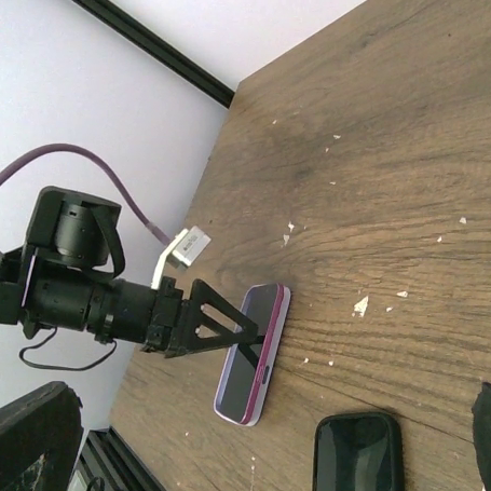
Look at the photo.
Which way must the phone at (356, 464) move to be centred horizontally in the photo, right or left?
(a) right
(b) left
(b)
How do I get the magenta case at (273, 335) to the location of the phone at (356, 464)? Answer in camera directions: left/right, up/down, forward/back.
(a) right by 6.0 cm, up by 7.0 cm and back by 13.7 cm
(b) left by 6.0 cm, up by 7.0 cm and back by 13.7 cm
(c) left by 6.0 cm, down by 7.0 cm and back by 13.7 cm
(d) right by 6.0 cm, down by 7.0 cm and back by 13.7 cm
(d)
